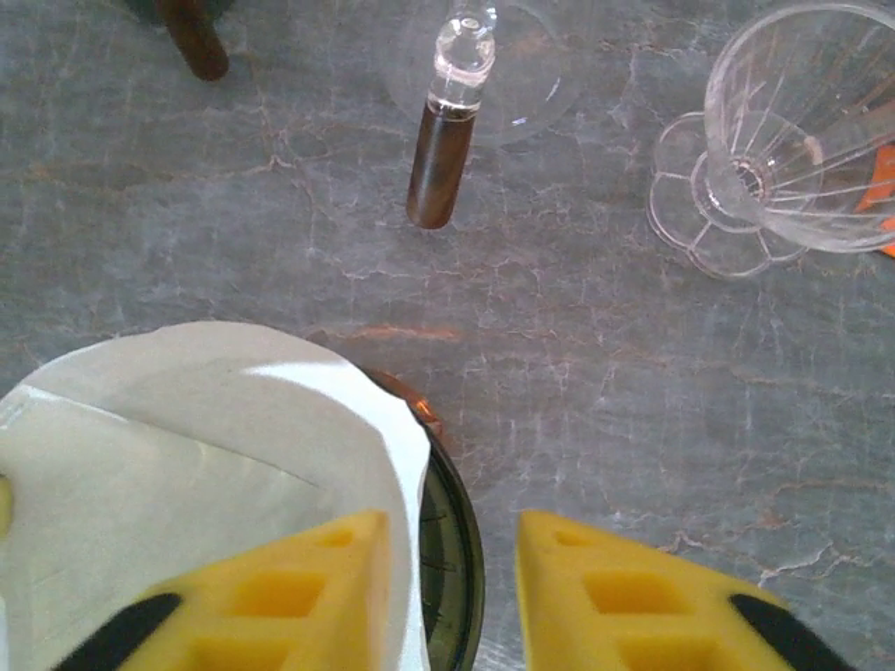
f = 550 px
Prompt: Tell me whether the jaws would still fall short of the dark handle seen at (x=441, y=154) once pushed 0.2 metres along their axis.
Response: No.

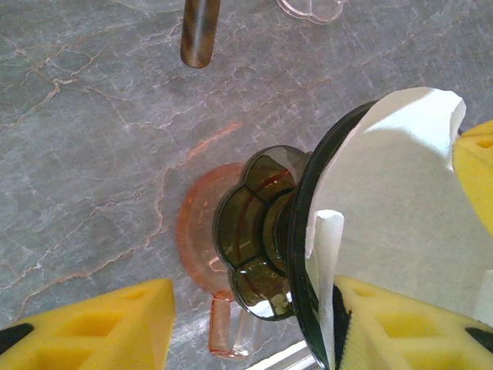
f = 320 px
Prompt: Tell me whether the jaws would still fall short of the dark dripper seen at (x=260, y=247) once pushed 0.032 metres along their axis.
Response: Yes.

